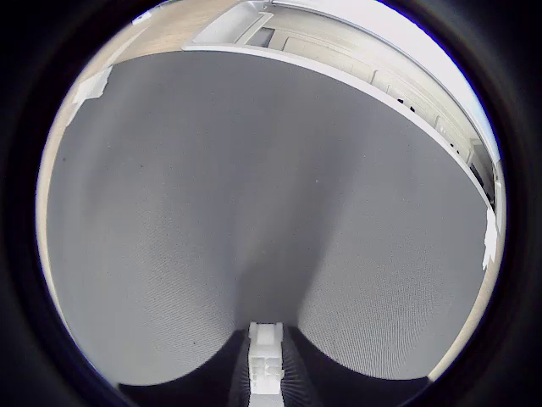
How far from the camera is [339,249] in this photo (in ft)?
0.26

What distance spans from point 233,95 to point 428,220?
9.7 centimetres

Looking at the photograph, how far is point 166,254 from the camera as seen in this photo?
0.08m

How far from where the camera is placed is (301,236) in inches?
3.15

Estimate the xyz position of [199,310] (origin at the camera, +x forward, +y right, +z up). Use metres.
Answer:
(0.081, -0.029, -0.039)

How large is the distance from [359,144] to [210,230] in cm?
6.2

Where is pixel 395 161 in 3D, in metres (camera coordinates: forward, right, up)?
(0.082, 0.049, 0.020)

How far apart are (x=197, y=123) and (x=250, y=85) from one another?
0.083 ft

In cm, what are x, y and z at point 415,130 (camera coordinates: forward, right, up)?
(8.3, 6.6, 3.7)

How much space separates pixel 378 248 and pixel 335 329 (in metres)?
0.04

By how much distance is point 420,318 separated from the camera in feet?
0.27

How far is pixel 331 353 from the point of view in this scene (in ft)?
0.27

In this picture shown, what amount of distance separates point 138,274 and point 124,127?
0.07m

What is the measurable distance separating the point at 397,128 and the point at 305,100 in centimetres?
4.2

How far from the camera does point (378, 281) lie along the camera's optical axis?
0.265ft

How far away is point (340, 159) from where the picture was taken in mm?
81

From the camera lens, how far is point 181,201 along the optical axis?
0.261ft

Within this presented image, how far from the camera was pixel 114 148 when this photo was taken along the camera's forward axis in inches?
3.17
